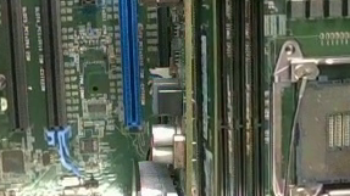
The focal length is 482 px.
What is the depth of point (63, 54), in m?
0.258
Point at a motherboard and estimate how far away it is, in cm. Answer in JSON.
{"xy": [78, 84], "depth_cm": 26.0}
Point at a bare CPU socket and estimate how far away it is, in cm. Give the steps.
Pixel: (339, 120)
Endpoints: (340, 80), (340, 182)
Span in the image = 182 - 80 = 102 px
Physical span ≈ 5.8 cm
Distance from the camera = focal length * physical span / span in the image = 482 * 5.8 / 102 = 27.4 cm
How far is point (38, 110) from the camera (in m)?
0.261
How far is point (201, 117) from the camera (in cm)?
26.3
